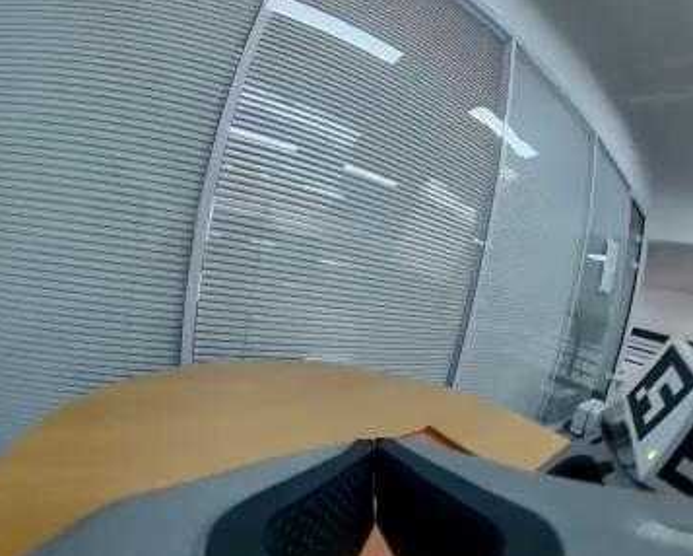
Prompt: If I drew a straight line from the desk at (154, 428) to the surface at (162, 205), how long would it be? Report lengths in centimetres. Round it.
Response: 60 centimetres

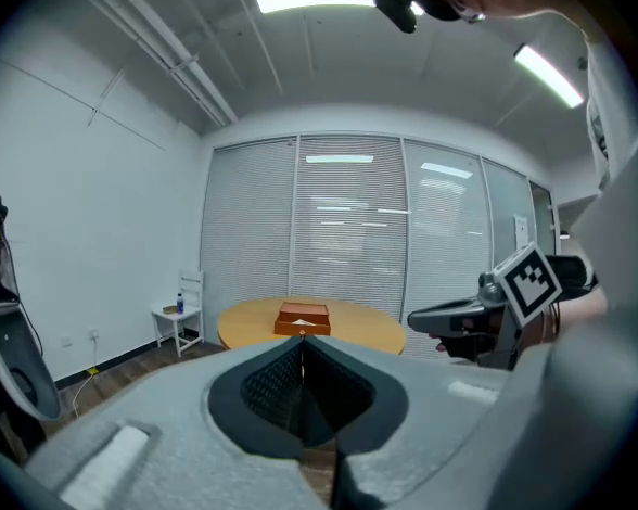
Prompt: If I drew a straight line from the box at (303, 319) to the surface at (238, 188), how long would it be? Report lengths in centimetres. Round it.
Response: 160 centimetres

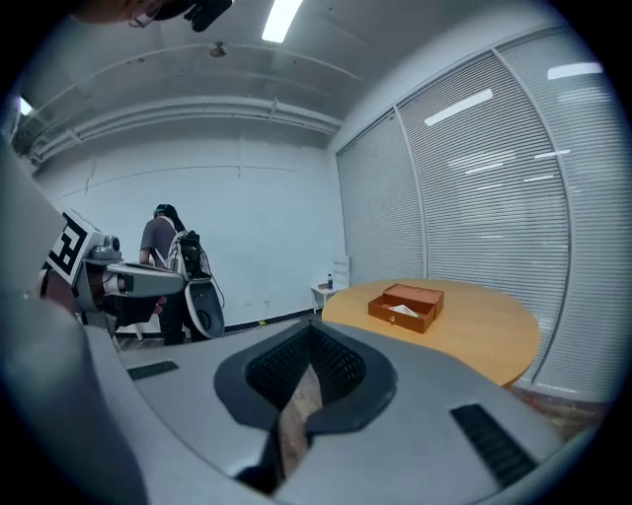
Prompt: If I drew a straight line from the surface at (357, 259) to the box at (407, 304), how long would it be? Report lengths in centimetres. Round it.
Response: 139 centimetres

